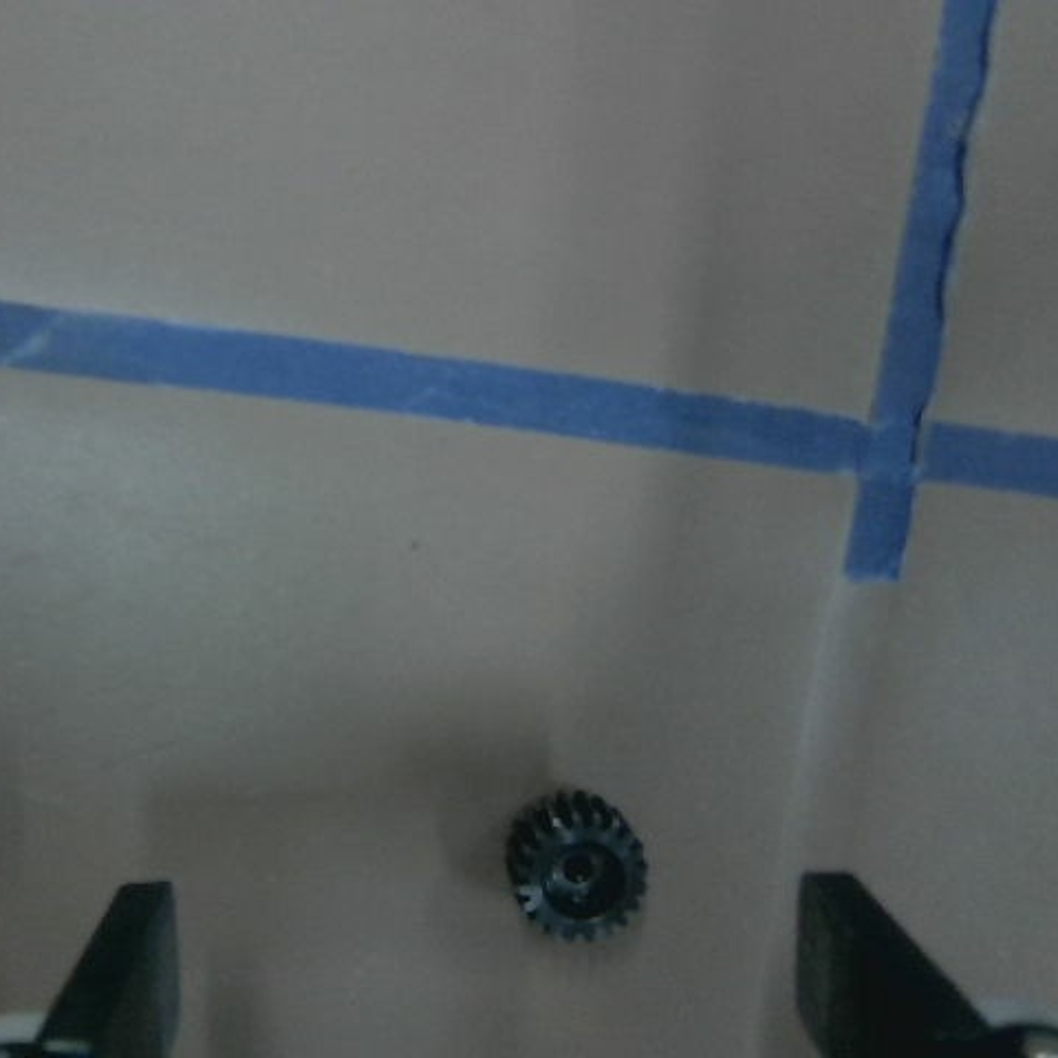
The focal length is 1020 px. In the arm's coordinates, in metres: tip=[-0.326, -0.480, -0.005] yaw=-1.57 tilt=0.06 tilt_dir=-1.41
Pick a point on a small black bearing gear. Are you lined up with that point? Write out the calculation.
Small black bearing gear: at (578, 869)
Spot straight below the gripper: (479, 898)
Gap right in the picture: about 0.015 m
Gap up in the picture: about 0.005 m
Picture right, in the arm's axes = (cos(yaw), sin(yaw)) = (cos(-1.57), sin(-1.57)) = (0.001, -1.000)
Picture up, in the arm's axes = (-sin(yaw), cos(yaw)) = (1.000, 0.001)
Move = gap right * picture right + gap up * picture up = 0.015 * (0.001, -1.000) + 0.005 * (1.000, 0.001) = (0.005, -0.015) m
Target = tip + move = (-0.326, -0.480) + (0.005, -0.015) = (-0.321, -0.495) m
Distance to move = sqrt(0.005^2 + (-0.015)^2) = 0.016 m
Lined up (within 0.02 m)? 0.016 < 0.02, so yes
